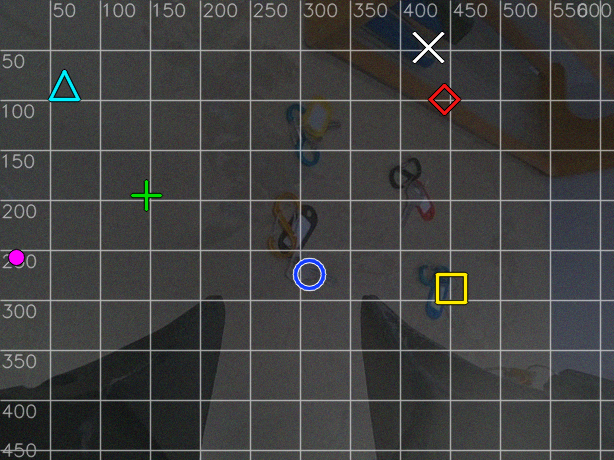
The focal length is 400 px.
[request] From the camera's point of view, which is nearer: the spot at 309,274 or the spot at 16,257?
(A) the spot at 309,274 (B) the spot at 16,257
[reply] B
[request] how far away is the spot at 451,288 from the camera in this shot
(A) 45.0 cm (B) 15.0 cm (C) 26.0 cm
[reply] A
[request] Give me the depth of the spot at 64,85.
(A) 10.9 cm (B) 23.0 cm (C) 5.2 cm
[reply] B
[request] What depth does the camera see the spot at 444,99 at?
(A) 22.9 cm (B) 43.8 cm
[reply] B
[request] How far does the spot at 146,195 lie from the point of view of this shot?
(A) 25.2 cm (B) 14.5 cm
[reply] A
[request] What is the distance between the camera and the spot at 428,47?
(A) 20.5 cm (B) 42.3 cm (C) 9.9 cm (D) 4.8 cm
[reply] B
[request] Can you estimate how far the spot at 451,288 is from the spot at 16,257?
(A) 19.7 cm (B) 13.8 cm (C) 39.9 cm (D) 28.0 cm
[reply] C
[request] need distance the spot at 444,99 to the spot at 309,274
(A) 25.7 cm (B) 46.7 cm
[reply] A
